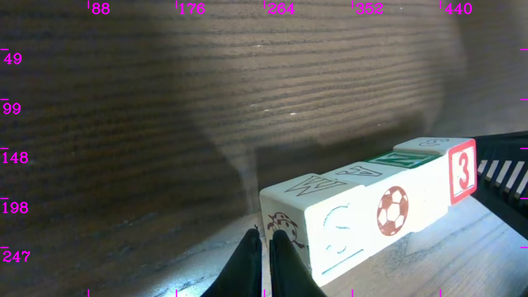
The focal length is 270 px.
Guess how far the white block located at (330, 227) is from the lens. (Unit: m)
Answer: 0.087 metres.
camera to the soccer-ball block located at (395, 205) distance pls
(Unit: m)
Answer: 0.102 metres.
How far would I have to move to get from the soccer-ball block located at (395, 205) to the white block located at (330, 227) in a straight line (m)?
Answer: 0.032 metres.
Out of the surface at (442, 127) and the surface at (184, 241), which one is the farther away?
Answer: The surface at (442, 127).
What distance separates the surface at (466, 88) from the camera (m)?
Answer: 0.202 metres.
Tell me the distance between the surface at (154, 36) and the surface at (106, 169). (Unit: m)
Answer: 0.046 metres.
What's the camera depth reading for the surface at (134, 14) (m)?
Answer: 0.086 metres.
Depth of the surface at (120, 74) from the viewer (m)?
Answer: 0.085 metres.
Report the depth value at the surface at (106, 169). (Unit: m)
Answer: 0.084 metres.
